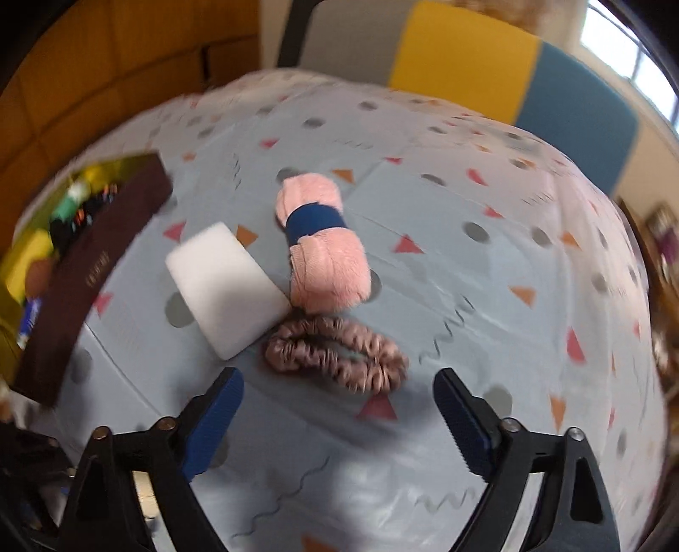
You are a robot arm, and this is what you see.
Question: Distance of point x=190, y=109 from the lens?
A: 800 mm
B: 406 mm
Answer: B

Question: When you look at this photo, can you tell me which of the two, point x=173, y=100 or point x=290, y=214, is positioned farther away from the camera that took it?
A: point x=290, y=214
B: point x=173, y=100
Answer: B

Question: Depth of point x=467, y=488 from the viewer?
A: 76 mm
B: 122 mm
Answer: B

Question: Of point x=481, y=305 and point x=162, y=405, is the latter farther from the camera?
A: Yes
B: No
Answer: B

